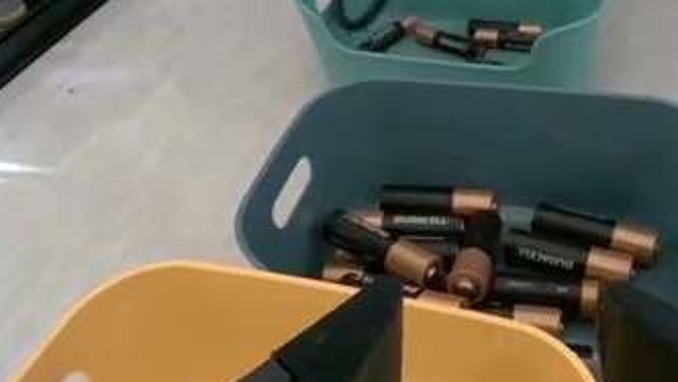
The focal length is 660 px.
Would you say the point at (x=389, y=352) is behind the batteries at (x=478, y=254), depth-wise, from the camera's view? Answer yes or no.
no
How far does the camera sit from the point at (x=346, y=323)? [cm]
8.7 cm
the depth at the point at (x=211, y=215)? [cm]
32.0 cm
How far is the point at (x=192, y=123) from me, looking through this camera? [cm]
37.8 cm
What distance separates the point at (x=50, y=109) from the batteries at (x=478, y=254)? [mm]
288 mm
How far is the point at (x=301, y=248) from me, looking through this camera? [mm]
257 mm
